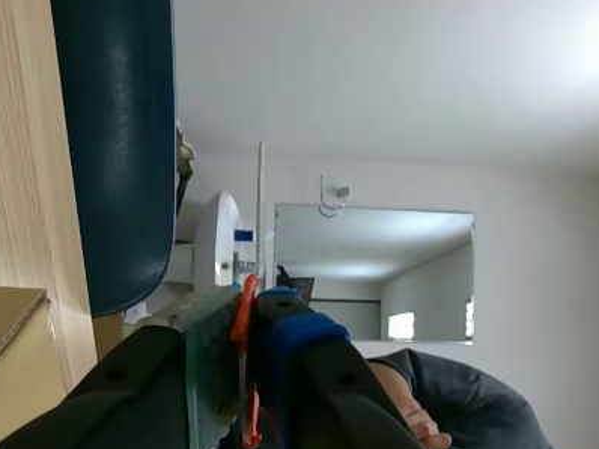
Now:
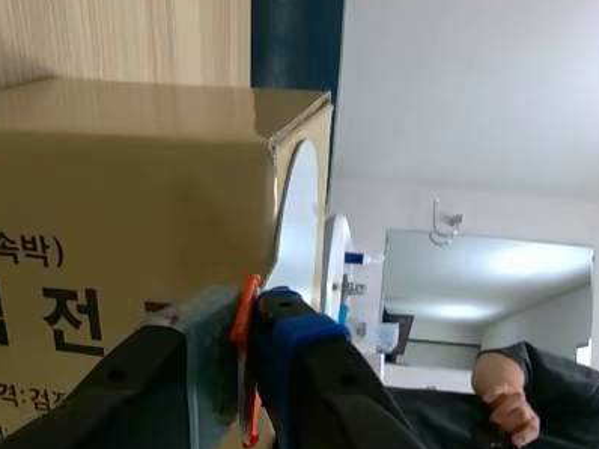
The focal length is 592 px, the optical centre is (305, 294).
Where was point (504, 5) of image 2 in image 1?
out of view
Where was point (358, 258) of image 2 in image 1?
[249, 235]
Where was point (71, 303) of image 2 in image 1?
out of view
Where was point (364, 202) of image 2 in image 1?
[252, 176]
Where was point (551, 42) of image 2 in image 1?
[420, 22]
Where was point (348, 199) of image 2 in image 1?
[235, 174]
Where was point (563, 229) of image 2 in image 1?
[445, 197]
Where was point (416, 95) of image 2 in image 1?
[293, 72]
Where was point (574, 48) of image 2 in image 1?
[442, 28]
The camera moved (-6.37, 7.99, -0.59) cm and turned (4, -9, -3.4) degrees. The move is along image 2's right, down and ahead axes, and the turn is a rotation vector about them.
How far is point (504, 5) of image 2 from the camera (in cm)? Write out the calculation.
In image 1: out of view, so can't triangulate
Depth by eye ≈ 150.0 cm
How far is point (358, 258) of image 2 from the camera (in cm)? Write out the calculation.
In image 1: (249, 235)
Lens distortion: small
Without the rotation = (249, 235) rotated by (-4, 9, 3.4) degrees = (345, 276)
Shift in y = 276 - 258 = 18 px
Pixels from centre = 276 - 294 = -18 px
Depth = (focal length × move down - pixels from centre × move ahead) / shift = (592 × 7.99 - (-18) × (-0.59)) / 18 = (4730.08 - 10.62) / 18 = 4719.46 / 18 = 262.2 cm
